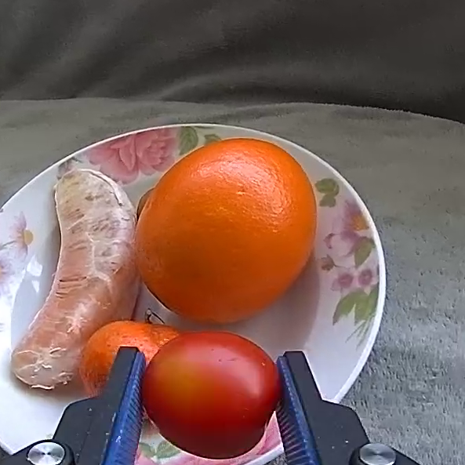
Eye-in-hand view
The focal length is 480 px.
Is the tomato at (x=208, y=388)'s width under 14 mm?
no
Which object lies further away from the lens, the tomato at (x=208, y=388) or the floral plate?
floral plate
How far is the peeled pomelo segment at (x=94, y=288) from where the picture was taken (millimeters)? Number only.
186
